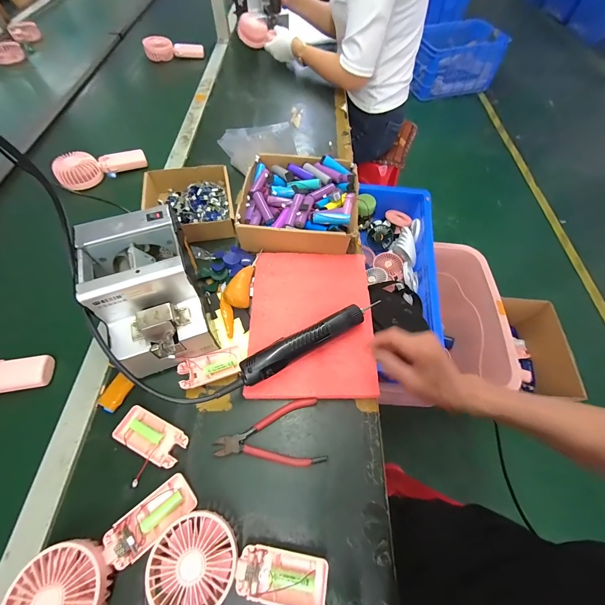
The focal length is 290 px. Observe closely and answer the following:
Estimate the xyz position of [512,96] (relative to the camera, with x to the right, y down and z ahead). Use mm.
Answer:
(1226, -1204, 1696)

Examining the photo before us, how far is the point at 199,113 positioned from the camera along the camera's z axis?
2.490ft

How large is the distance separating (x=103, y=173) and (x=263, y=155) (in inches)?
14.31

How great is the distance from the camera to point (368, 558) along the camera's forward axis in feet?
1.101

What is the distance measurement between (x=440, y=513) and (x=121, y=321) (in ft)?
1.675

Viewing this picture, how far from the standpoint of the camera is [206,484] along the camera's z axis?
36.6 cm

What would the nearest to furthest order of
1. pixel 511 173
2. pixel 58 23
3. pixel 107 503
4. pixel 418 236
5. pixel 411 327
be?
pixel 107 503, pixel 411 327, pixel 418 236, pixel 58 23, pixel 511 173

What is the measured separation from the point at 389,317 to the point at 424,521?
0.411 metres

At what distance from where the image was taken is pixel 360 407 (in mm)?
426

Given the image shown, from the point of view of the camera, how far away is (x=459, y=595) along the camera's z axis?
350 mm

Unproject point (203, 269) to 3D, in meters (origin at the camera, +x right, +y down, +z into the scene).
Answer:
(-0.181, -0.061, 0.531)

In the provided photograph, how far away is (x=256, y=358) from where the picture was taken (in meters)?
0.401

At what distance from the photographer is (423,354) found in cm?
33.5

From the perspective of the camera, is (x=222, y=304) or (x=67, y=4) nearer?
(x=222, y=304)

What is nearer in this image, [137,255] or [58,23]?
[137,255]

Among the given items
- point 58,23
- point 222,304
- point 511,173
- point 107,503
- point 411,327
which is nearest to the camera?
point 107,503

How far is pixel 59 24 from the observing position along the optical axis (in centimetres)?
117.5

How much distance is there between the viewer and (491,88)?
179.8 cm

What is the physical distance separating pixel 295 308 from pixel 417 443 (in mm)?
947

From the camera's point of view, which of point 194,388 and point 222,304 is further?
point 222,304

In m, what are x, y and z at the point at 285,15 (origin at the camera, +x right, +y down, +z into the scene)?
(-0.054, -0.887, 0.897)

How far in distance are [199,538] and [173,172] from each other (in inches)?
23.87

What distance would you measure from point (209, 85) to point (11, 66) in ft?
2.038
